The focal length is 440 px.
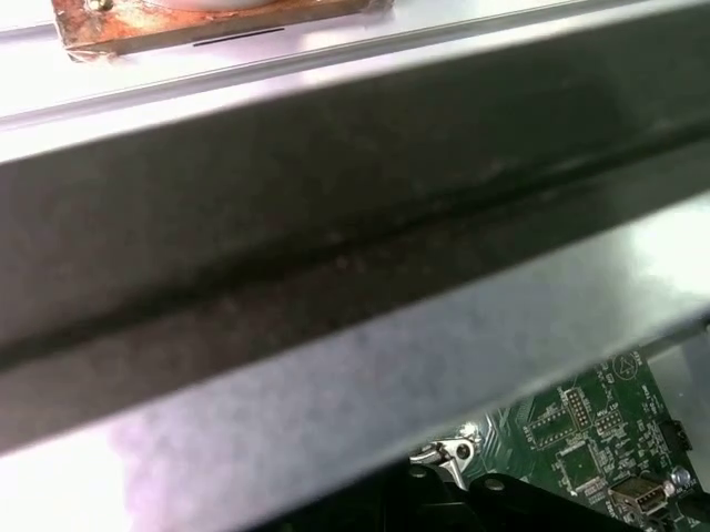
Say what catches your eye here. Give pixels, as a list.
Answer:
- blurred grey metal bar (334,245)

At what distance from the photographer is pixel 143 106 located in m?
0.193

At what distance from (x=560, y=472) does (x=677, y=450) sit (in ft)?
0.184

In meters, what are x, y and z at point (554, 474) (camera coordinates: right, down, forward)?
(0.081, 0.083, 0.176)

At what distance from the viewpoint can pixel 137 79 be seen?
19.4cm

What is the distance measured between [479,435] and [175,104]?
192 millimetres

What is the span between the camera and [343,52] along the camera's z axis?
0.217 meters

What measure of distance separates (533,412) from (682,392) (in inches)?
3.56

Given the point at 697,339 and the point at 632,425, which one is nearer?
the point at 632,425

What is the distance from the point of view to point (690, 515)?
18.3 cm

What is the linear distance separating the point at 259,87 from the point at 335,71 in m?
0.038

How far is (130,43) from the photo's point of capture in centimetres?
19.2

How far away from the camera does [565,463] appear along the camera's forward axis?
178mm

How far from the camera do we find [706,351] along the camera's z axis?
217 millimetres

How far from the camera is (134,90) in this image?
19.3cm

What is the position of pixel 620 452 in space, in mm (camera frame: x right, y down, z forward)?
(113, 77, 184)

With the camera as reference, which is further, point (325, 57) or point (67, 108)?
point (325, 57)

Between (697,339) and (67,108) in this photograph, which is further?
(697,339)
